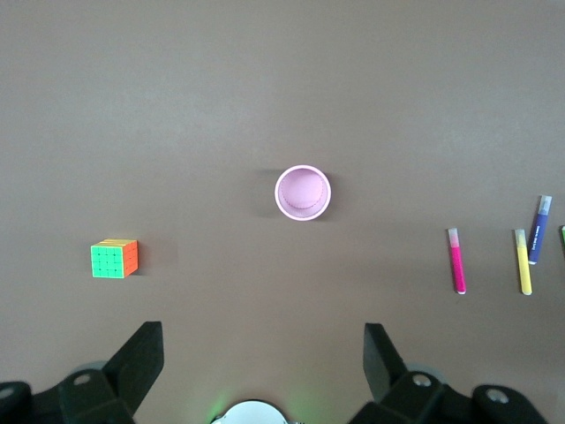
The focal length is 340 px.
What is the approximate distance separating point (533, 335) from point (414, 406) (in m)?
0.770

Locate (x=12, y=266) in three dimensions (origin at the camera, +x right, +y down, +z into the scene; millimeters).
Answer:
(-558, 104, 695)

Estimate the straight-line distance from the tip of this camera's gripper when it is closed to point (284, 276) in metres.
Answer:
0.518

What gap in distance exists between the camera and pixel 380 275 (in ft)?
2.201

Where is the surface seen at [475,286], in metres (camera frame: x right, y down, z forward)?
(0.374, 0.139, 0.668)

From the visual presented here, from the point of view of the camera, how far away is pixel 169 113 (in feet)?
2.092

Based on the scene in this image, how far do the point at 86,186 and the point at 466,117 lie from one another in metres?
0.732

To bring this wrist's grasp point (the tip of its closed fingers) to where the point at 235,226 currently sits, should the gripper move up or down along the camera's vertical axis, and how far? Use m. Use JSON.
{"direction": "up", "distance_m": 0.041}

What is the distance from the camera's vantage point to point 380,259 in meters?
0.666

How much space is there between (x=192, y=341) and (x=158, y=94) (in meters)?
0.493

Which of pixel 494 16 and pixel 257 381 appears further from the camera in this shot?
pixel 257 381

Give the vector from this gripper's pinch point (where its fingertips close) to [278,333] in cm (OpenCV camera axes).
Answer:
(-0.3, 17.8, 53.3)

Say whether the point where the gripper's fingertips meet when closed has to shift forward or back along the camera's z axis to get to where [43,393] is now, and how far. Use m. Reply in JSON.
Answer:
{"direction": "back", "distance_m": 0.058}

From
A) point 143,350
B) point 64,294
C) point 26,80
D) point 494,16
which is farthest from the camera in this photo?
point 64,294

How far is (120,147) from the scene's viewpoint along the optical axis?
2.136 feet

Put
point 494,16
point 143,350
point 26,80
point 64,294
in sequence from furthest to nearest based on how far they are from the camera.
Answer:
point 64,294
point 26,80
point 494,16
point 143,350

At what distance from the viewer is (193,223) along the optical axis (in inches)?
26.32

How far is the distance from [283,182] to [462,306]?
43.0 cm

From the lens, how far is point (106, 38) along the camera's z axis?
0.620m

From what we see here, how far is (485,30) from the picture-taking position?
59.5 centimetres

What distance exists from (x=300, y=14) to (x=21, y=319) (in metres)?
0.824

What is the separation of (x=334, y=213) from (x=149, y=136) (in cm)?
37.9

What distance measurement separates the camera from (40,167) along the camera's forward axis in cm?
66.2

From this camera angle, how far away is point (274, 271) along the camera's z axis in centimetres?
67.8

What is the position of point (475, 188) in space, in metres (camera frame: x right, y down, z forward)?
(0.358, -0.051, 0.639)

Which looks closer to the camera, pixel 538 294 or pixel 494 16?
pixel 494 16

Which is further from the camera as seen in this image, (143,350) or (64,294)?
(64,294)
